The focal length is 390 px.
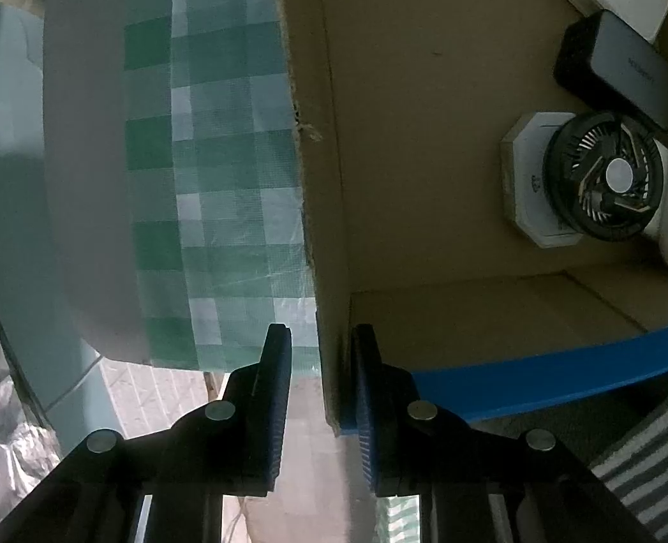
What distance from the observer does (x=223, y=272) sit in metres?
0.219

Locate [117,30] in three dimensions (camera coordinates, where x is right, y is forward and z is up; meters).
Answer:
(-0.130, 0.177, 0.143)

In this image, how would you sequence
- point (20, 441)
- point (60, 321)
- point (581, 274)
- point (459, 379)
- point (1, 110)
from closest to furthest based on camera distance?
point (459, 379) → point (581, 274) → point (20, 441) → point (1, 110) → point (60, 321)

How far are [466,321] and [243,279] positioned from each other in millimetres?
124

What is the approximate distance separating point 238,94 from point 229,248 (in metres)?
0.085

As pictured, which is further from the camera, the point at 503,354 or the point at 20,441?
the point at 20,441

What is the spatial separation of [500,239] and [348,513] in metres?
1.315

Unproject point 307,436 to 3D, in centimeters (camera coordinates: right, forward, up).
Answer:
(-7.2, 109.2, -49.1)

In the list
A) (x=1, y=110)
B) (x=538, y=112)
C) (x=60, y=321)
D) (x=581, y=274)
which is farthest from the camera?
(x=60, y=321)

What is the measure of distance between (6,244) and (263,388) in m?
0.420

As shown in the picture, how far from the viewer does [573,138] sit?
0.496 ft

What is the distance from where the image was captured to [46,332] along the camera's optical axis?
1.260 ft

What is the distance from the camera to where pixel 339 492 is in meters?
1.158

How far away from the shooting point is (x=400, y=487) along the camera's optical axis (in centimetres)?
7.2

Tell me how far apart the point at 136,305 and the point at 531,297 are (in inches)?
9.11

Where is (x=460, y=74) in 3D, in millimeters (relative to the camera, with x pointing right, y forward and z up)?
(69, 182, 103)

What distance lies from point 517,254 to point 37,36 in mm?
601

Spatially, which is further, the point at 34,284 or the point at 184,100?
the point at 34,284

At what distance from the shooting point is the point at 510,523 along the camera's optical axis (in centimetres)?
6.0

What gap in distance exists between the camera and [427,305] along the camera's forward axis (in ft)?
0.619

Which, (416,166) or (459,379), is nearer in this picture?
(459,379)

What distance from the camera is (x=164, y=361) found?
0.791ft

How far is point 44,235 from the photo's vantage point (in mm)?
393
